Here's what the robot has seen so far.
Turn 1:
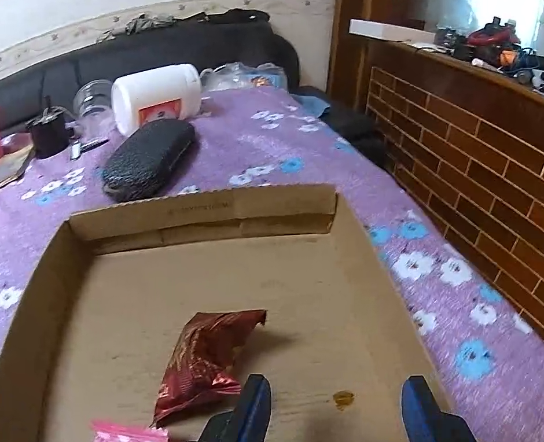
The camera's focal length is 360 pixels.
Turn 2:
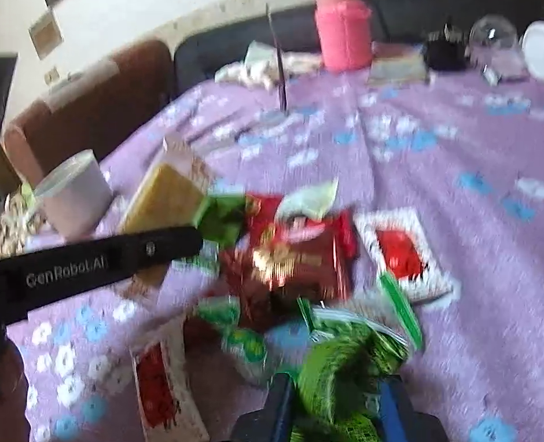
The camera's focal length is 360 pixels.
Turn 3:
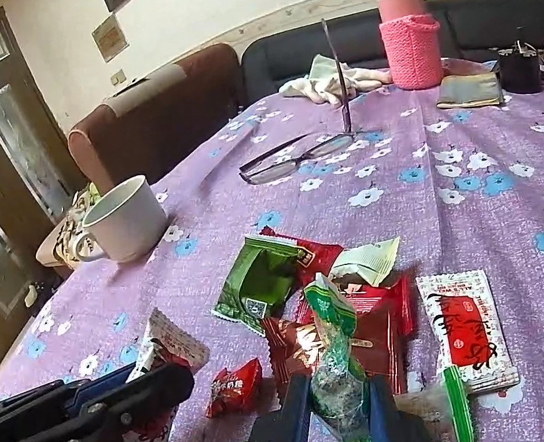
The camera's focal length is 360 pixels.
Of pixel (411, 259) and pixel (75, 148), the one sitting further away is pixel (75, 148).
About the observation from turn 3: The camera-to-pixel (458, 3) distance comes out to 107 cm.
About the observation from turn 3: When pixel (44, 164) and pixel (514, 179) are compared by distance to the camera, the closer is pixel (514, 179).
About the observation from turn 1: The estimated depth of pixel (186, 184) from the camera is 33 cm.
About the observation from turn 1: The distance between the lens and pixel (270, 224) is 26 cm.
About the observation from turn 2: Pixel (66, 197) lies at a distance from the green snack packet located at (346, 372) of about 33 cm.
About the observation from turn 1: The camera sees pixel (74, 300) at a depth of 22 cm.
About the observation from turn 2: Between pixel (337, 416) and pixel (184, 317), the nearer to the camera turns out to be pixel (337, 416).
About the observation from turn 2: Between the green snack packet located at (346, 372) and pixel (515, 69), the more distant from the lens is pixel (515, 69).
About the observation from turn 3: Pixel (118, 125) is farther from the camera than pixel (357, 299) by 111 cm.
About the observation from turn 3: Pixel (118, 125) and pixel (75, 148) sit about 20 cm from each other.
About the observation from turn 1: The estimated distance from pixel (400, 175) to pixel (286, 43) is 82 cm.
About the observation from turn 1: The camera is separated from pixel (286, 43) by 144 cm.
